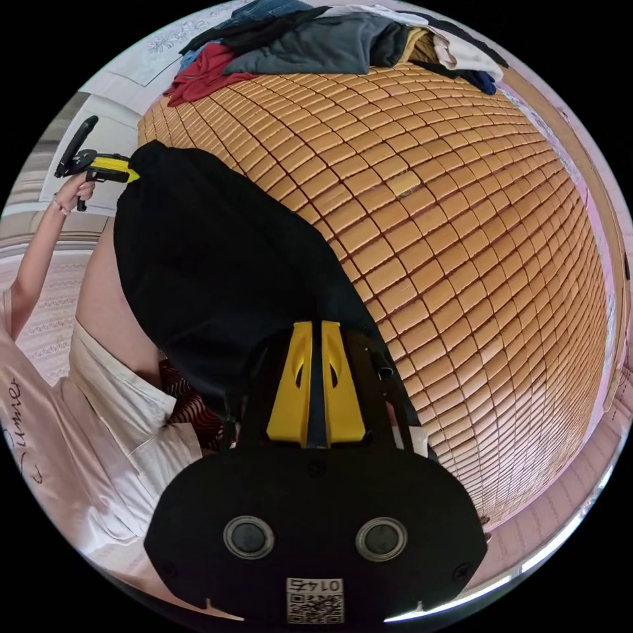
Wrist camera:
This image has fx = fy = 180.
The point at (x=275, y=463) — depth? Answer: Approx. 4.4 centimetres.
The point at (x=347, y=425) — depth? Answer: Approx. 6.1 centimetres.
The point at (x=353, y=415) — depth? Answer: Approx. 6.4 centimetres.
The point at (x=289, y=455) — depth? Answer: Approx. 4.7 centimetres.
The point at (x=391, y=473) — depth? Answer: Approx. 4.1 centimetres.
The point at (x=402, y=466) — depth? Answer: Approx. 4.3 centimetres.
Distance of the point at (x=353, y=414) from the lens? Answer: Approx. 6.4 centimetres.
Measure the point at (x=391, y=473) to the point at (x=289, y=455), straight line. Answer: Approx. 3.1 centimetres.
